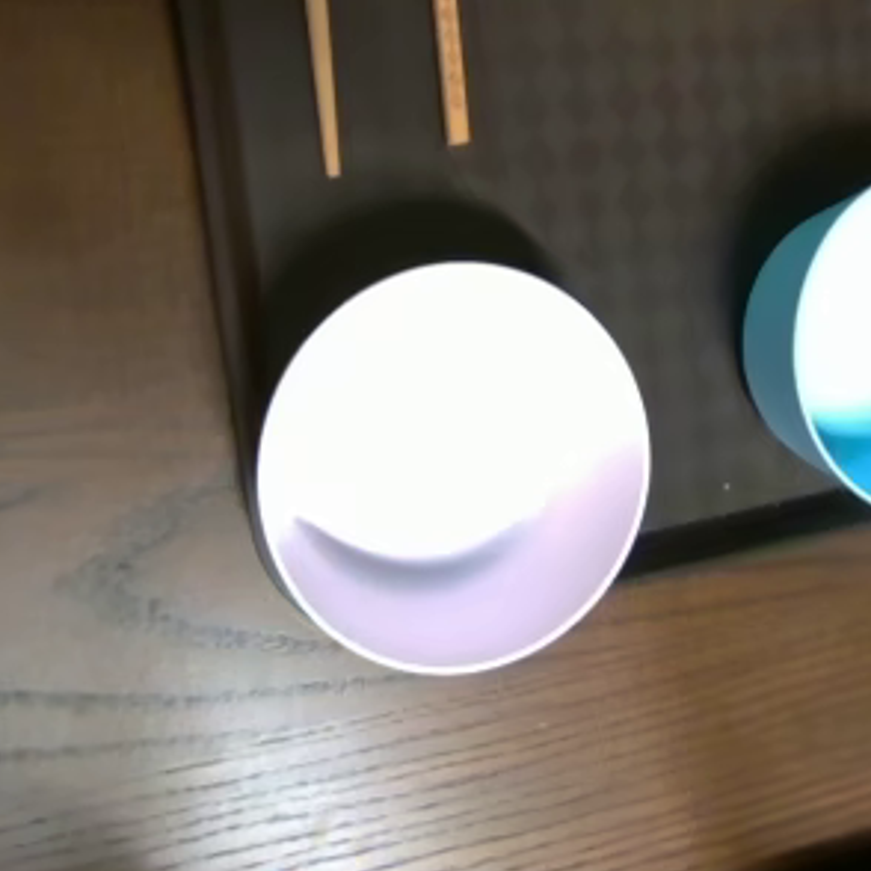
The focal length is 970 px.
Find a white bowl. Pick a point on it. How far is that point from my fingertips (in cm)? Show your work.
Where the fingertips would meet: pixel (399, 694), depth ≈ 9.5 cm
White bowl: pixel (451, 463), depth ≈ 32.4 cm
Ahead = object depth - fingertip depth = 32.4 - 9.5 = 22.9 cm
Right of the fingertips ≈ 1.5 cm
Down from the fingertips ≈ 0.3 cm
Straight-line distance = √(ahead² + right² + down²) = √(22.9² + 1.5² + 0.3²) = 23.0 cm
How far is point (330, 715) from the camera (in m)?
0.323
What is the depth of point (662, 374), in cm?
34.8
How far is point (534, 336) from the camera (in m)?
0.297
